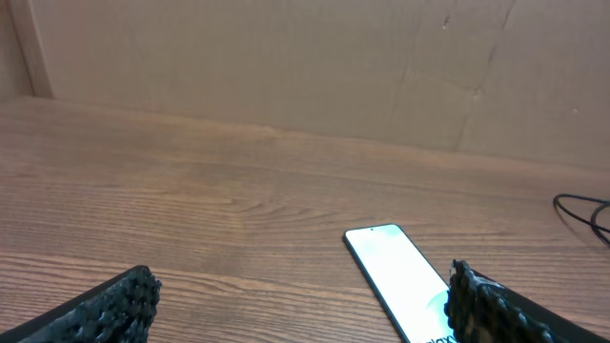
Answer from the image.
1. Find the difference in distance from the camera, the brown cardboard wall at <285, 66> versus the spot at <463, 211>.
The brown cardboard wall at <285, 66> is 125 mm farther back.
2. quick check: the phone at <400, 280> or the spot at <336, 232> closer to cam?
It looks like the phone at <400, 280> is nearer.
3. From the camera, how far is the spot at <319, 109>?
The depth is 600 mm.
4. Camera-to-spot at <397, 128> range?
About 613 mm.
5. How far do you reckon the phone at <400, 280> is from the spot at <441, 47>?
~427 mm
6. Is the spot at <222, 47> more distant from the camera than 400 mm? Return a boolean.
true
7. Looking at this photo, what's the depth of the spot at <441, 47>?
It's roughly 539 mm from the lens.
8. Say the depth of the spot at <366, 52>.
Depth: 547 mm.
